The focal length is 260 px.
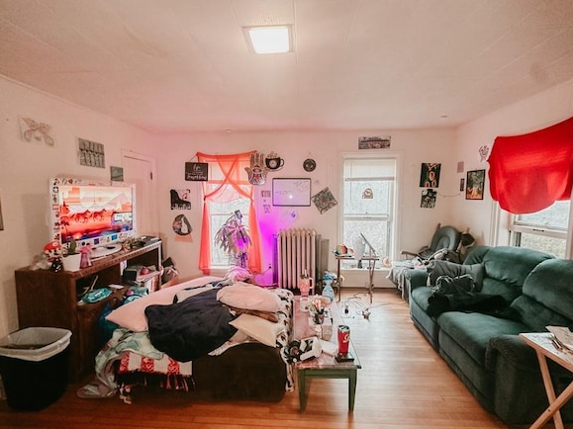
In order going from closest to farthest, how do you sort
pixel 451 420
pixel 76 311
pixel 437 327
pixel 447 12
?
pixel 447 12, pixel 451 420, pixel 76 311, pixel 437 327

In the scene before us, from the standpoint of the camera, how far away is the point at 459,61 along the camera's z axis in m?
1.97

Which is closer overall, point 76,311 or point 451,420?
point 451,420

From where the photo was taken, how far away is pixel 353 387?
5.78 feet

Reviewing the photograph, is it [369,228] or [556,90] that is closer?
[556,90]

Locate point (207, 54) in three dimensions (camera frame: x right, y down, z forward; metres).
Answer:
(-0.55, -1.11, 1.86)

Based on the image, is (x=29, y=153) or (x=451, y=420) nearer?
(x=451, y=420)

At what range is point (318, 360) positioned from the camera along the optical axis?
1.79 meters

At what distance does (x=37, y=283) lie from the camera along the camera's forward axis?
208 cm

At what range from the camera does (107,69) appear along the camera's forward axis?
2.08m

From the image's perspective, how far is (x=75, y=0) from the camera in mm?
1351

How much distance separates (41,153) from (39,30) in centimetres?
126

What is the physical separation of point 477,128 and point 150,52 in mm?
3770

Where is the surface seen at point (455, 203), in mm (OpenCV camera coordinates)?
(2524, -165, 3937)

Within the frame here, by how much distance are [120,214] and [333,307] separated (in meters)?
2.57

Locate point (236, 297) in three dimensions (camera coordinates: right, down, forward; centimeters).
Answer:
(-41, 67, 211)

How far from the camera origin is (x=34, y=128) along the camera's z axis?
2.35 meters

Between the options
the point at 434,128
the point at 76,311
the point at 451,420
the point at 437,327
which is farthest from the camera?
the point at 434,128

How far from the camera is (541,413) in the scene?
5.54ft

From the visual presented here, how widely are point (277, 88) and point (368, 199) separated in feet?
8.01

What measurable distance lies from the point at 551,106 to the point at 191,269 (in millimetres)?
4842

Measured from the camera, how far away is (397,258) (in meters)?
4.19

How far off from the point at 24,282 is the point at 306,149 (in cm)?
351
